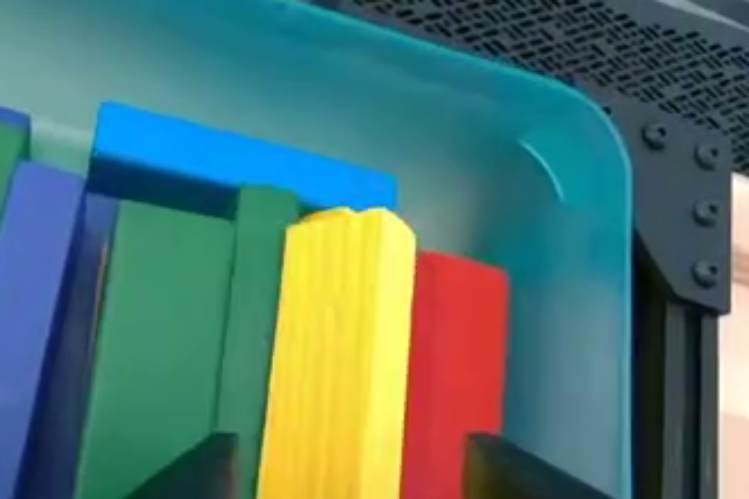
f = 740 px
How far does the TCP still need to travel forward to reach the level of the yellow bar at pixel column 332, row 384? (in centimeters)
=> 3.0 centimeters.
